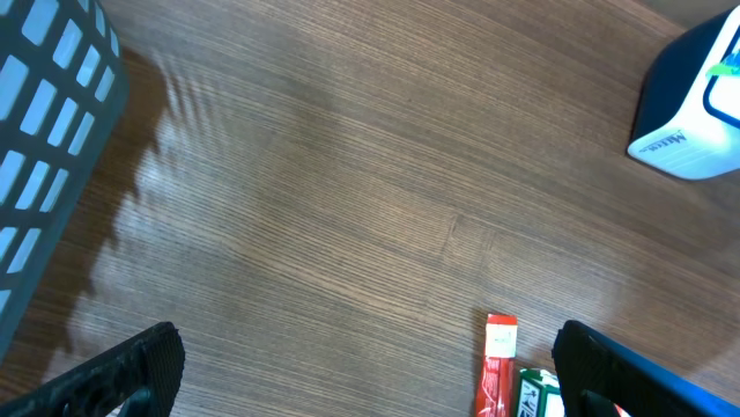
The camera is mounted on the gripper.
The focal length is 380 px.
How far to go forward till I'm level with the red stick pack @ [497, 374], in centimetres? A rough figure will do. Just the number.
14

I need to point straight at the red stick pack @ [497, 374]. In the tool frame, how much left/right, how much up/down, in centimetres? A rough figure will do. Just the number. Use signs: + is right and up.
(10, -18)

